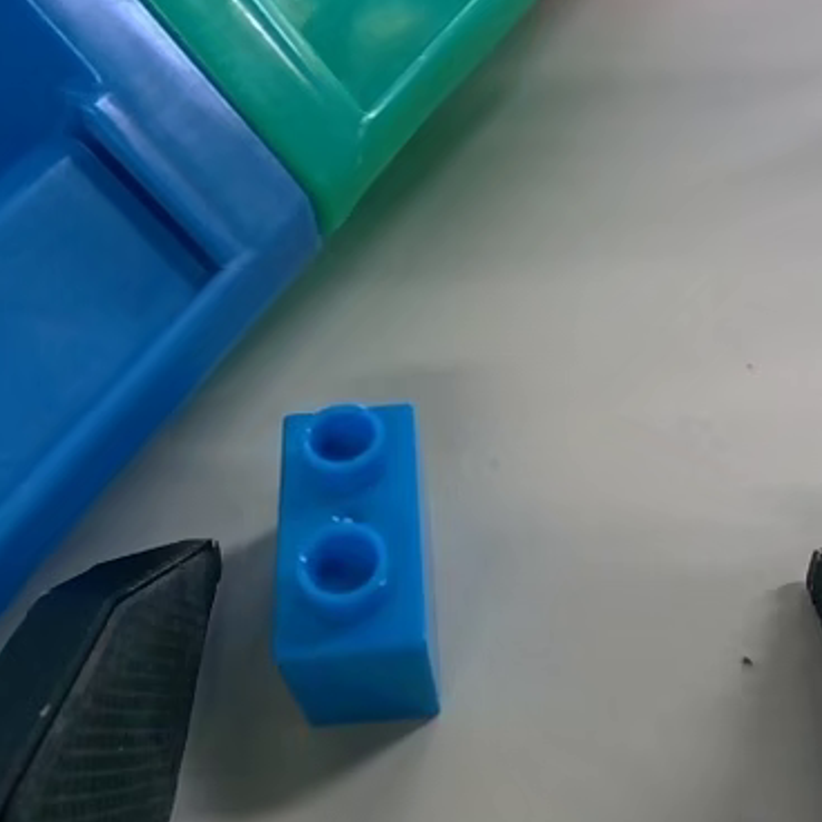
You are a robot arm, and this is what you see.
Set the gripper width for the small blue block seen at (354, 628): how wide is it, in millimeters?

approx. 15 mm

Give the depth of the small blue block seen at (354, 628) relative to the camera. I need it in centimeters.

approx. 8.5 cm

